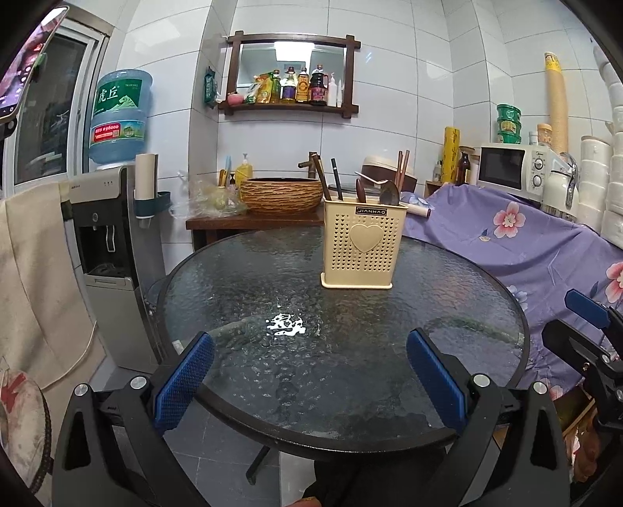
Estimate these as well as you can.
### Work out how far the spot at pixel [360, 371] is from the camera's viewpoint.
Its depth is about 24.7 cm.

### Between the spot at pixel [443, 129] and the spot at pixel [431, 371], which is nearer the lens?
The spot at pixel [431, 371], I think.

### I'd like the distance from the camera to the spot at pixel [236, 280].
I'd say 44.3 cm.

### The spot at pixel [374, 394] is less than 16 cm from camera, true?
No.

### Depth of the spot at pixel [256, 376] from the viewer?
The spot at pixel [256, 376] sits about 23.2 cm away.

### So how far away from us is the spot at pixel [346, 90] in this picture?
Looks like 113.3 cm.

